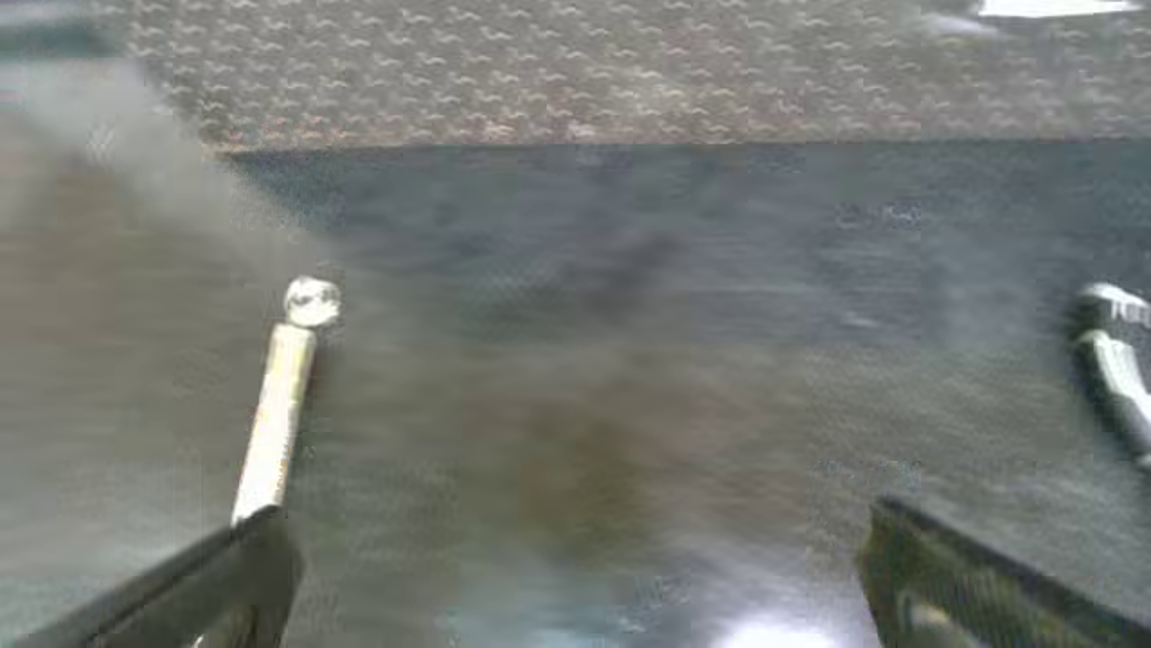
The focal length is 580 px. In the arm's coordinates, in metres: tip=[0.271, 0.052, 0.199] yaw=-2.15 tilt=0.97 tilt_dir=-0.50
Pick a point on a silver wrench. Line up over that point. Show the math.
Silver wrench: pixel (276, 427)
Spot straight below the gripper: (611, 611)
Error right in the picture ≈ -0.183 m
Error up in the picture ≈ 0.085 m
Picture right, in the arm's axes = (cos(yaw), sin(yaw)) = (cos(-2.15), sin(-2.15)) = (-0.547, -0.837)
Picture up, in the arm's axes = (-sin(yaw), cos(yaw)) = (0.837, -0.547)
Move = error right × picture right + error up × picture up = -0.183 × (-0.547, -0.837) + 0.085 × (0.837, -0.547) = (0.171, 0.107) m
Target = tip + move = (0.271, 0.052) + (0.171, 0.107) = (0.442, 0.159) m
Length of the move = √(0.171² + 0.107²) = 0.202 m
Lined up before the move (within 0.02 m)? 0.202 ≥ 0.02, so no
